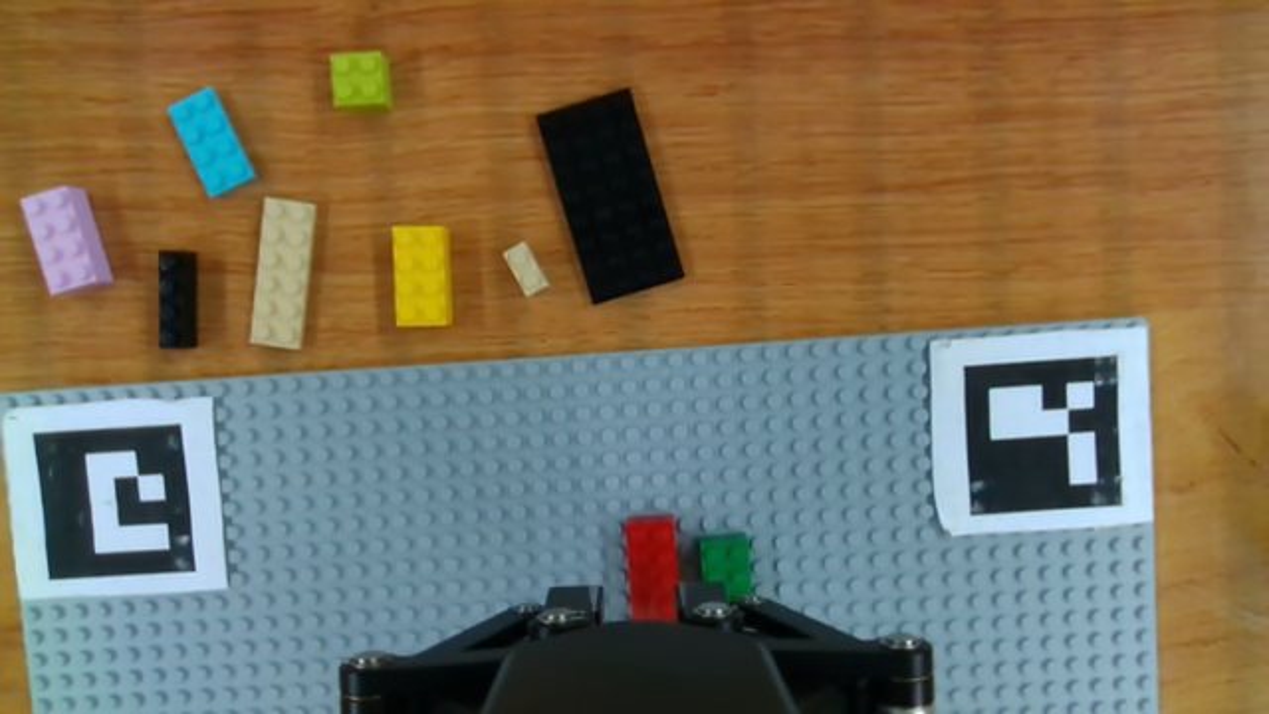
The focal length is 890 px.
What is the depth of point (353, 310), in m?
0.30
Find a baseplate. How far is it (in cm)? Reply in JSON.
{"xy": [439, 486], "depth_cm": 30.3}
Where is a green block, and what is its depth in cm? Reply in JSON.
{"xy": [724, 548], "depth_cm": 29.2}
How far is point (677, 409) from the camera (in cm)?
29.9
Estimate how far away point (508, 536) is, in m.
0.30
